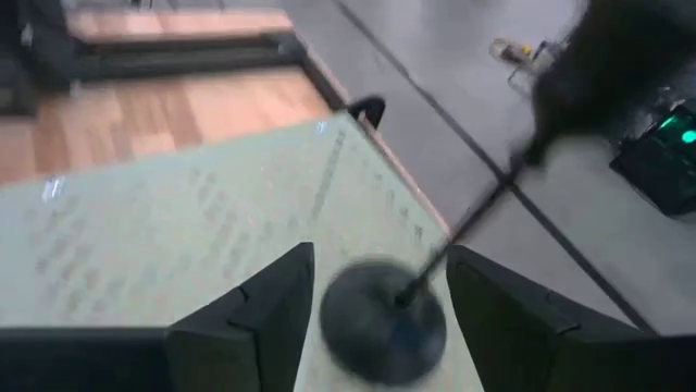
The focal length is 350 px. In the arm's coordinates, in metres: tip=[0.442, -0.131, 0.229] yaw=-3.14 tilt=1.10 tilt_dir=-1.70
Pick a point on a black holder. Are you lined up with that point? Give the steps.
Black holder: at (383, 319)
Going straight down, the gripper lands at: (326, 349)
Gap right in the image ≈ 0.025 m
Gap up in the image ≈ 0.012 m
Image right, in the arm's axes = (cos(yaw), sin(yaw)) = (cos(-3.14), sin(-3.14)) = (-1.000, -0.002)
Image up, in the arm's axes = (-sin(yaw), cos(yaw)) = (0.002, -1.000)
Move = gap right · image right + gap up · image up = 0.025 · (-1.000, -0.002) + 0.012 · (0.002, -1.000) = (-0.025, -0.012) m
Target = tip + move = (0.442, -0.131) + (-0.025, -0.012) = (0.417, -0.143) m
Distance to move = √((-0.025)² + (-0.012)²) = 0.028 m
Lined up (within 0.02 m)? 0.028 ≥ 0.02, so no
